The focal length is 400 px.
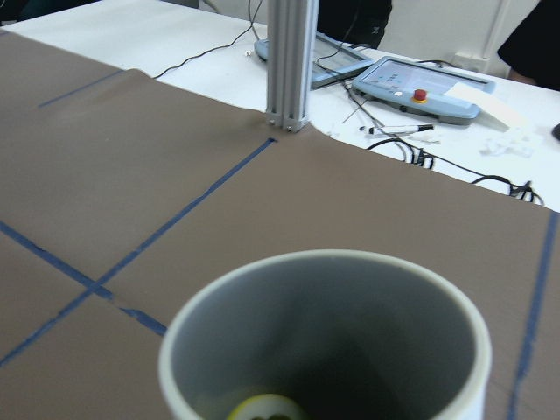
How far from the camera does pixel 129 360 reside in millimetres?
360

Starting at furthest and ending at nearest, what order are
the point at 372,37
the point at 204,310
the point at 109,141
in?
1. the point at 372,37
2. the point at 109,141
3. the point at 204,310

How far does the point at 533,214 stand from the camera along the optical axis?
51.5 centimetres

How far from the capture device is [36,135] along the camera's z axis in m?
0.642

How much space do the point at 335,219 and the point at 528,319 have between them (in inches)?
9.01

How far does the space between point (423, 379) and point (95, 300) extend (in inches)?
14.47

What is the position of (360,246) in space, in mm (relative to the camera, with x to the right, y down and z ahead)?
(93, 44, 471)

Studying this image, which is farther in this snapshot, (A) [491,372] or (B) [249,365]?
(A) [491,372]

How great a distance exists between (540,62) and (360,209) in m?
1.043

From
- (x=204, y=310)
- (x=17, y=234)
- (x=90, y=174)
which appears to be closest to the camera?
(x=204, y=310)

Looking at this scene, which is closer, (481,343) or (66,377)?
(481,343)

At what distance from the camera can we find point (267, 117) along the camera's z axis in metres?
0.654

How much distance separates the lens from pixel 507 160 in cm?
78.5

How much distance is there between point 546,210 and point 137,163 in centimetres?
56.1

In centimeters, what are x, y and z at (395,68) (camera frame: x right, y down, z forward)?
(29.0, -35.7, 103.2)

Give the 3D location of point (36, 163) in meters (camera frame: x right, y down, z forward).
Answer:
(-0.355, -0.066, 0.585)

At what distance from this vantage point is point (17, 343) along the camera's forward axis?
371 millimetres

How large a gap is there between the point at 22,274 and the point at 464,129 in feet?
2.747

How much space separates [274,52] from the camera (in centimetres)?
57.3

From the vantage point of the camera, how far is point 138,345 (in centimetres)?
37.2

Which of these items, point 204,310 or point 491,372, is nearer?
point 204,310

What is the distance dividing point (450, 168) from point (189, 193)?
19.56 inches

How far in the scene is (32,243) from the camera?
467 mm
